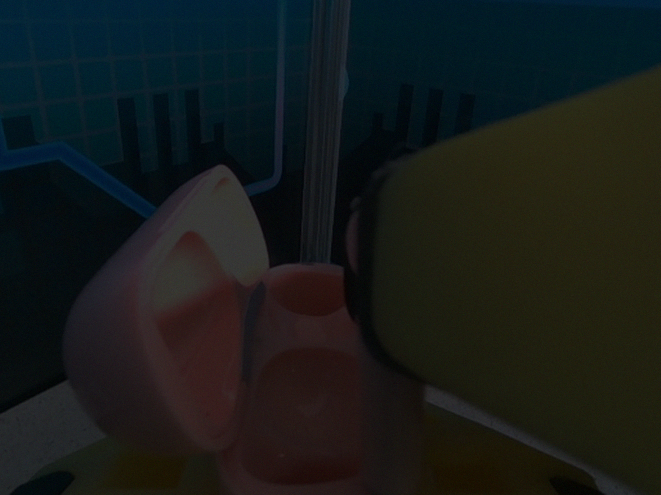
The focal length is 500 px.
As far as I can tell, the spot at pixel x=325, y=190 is 79.0 centimetres from the camera.
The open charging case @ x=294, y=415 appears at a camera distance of 6.4 centimetres.
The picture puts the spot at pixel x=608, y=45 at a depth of 52.6 centimetres.
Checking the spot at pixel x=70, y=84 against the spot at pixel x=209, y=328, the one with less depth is the spot at pixel x=209, y=328.
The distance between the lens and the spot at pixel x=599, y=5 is 51.9 centimetres.
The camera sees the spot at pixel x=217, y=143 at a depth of 62.7 centimetres.
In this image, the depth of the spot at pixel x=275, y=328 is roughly 7.7 centimetres.
